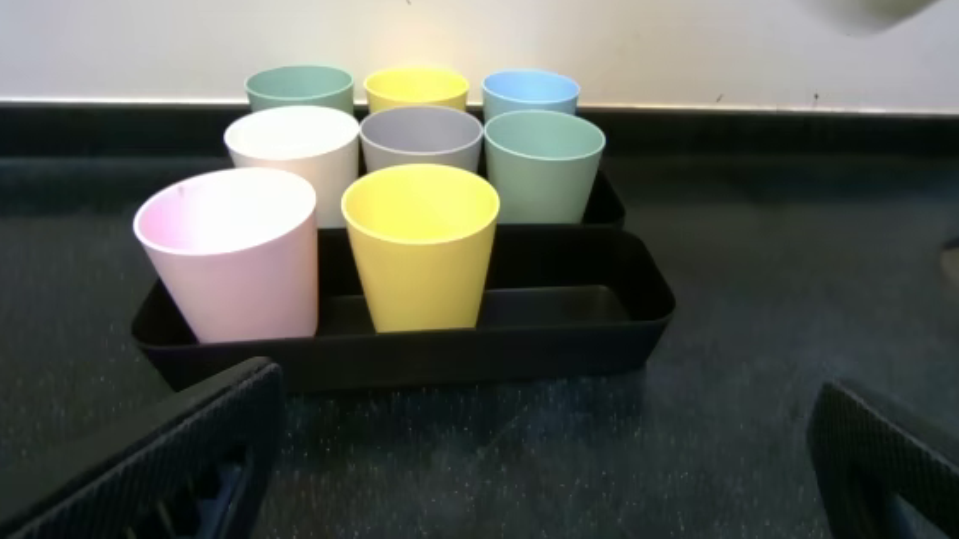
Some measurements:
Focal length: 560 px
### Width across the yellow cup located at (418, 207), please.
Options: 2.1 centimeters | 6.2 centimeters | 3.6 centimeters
6.2 centimeters

